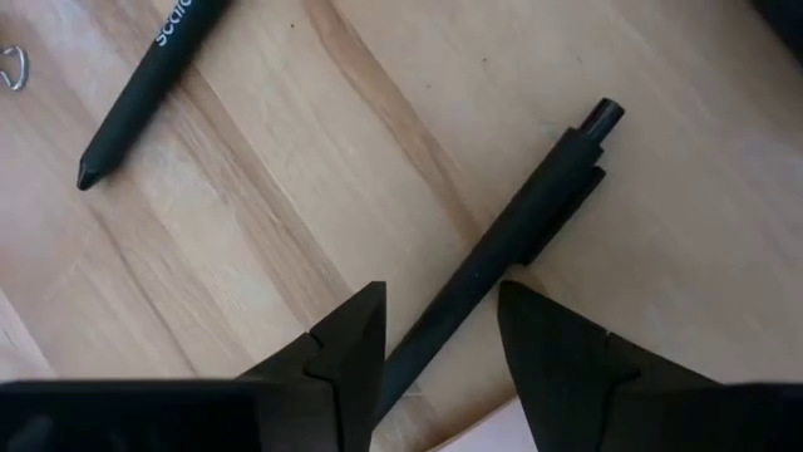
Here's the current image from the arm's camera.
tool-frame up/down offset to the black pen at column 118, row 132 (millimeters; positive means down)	-39
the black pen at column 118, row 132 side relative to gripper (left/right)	left
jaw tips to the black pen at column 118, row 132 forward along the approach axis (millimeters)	32
